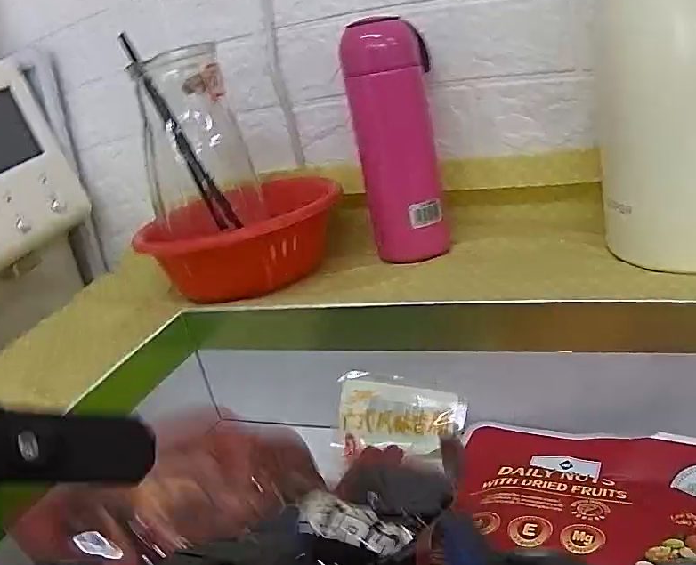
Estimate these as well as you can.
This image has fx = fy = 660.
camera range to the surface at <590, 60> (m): 0.505
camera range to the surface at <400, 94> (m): 0.498
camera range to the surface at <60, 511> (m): 0.185
